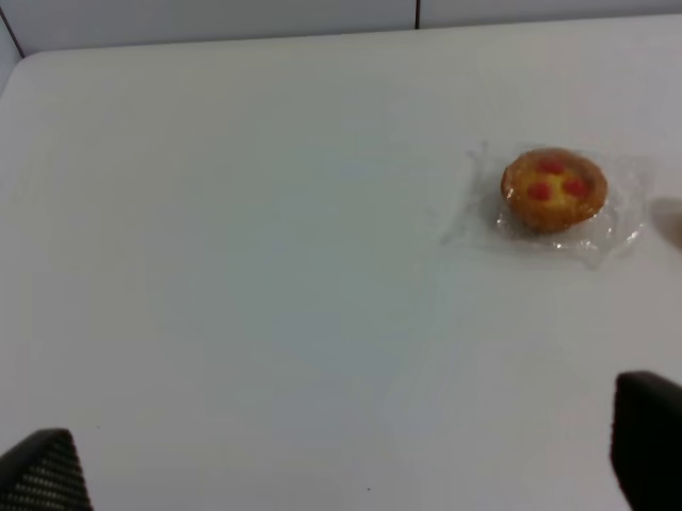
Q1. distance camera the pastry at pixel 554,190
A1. Maybe 47.6 centimeters.

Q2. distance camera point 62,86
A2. Maybe 64.0 centimeters.

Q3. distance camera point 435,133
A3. Maybe 57.3 centimeters.

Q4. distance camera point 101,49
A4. Maybe 68.1 centimeters.

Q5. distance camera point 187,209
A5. Maybe 52.4 centimeters.

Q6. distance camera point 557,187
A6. Maybe 47.7 centimeters.

